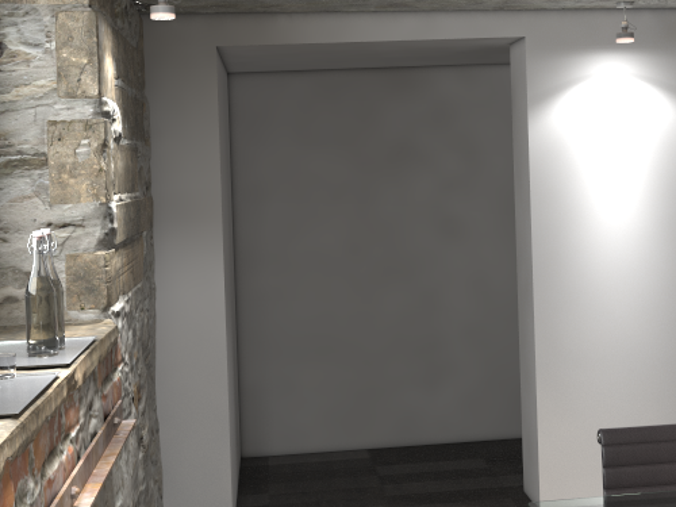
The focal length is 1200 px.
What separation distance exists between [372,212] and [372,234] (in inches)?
4.5

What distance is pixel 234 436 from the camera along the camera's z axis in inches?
222

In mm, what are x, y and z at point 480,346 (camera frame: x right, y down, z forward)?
(771, 504, 6474)

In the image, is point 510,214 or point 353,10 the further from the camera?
point 510,214

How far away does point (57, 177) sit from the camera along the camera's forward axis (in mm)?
3610

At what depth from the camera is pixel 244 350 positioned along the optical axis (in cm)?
640

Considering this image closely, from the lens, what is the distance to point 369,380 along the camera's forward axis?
6.45m

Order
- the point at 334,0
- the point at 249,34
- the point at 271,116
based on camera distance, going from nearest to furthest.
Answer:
the point at 334,0 → the point at 249,34 → the point at 271,116

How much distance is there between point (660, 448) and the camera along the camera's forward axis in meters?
2.91

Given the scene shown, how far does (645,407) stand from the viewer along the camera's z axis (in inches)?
203

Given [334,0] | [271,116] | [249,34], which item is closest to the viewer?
[334,0]

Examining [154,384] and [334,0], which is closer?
[334,0]

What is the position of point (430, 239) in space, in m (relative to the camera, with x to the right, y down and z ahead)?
(0.50, -0.07, 6.42)

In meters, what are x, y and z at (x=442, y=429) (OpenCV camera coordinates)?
(0.57, 0.94, 6.49)

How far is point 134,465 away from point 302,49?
2021 mm

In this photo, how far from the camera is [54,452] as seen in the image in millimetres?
2678

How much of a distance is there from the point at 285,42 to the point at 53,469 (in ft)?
8.91

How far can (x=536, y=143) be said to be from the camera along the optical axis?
5042 millimetres

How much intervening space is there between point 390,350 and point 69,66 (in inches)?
128

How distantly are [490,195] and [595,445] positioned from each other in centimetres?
174

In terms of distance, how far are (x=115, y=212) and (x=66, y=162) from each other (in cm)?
25

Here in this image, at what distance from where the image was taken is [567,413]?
5.13 m
